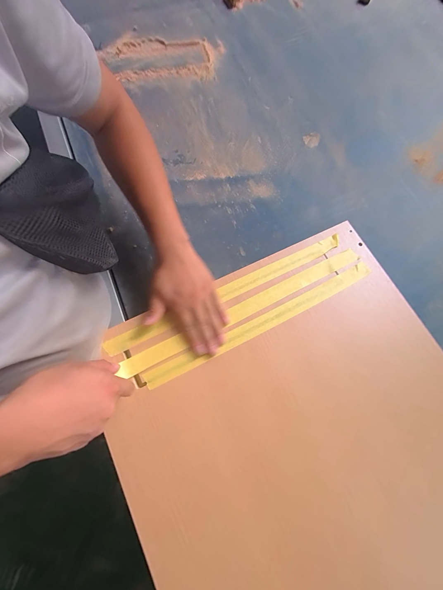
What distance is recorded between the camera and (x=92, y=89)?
284 millimetres

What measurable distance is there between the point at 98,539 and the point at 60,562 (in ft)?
0.599

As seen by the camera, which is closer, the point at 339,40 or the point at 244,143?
the point at 244,143

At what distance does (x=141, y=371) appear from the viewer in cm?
37.1

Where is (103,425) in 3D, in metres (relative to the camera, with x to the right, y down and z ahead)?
(-0.129, 0.144, 0.259)

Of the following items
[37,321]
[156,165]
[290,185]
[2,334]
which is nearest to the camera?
[2,334]

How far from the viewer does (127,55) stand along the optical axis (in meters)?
0.639

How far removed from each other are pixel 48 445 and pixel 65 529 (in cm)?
162.5

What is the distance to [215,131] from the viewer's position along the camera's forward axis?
567mm

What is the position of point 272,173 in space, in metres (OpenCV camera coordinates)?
(0.115, -0.273, 0.528)

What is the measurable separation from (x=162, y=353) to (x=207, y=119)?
22.27 inches

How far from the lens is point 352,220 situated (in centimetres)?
50.0

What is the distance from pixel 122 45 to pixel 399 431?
3.547 ft

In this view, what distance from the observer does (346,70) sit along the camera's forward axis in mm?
597

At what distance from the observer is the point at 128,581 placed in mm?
1158

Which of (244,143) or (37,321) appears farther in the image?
(244,143)

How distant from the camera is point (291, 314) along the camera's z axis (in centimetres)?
41.6

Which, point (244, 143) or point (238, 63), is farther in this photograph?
point (238, 63)

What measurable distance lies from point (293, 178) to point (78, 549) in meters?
1.906

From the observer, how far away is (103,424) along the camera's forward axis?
259 mm

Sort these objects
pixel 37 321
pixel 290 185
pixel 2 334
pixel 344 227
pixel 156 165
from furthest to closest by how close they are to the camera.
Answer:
pixel 290 185
pixel 344 227
pixel 156 165
pixel 37 321
pixel 2 334

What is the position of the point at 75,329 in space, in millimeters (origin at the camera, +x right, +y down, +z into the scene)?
(-181, 42, 293)

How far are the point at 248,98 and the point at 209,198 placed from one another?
322 millimetres
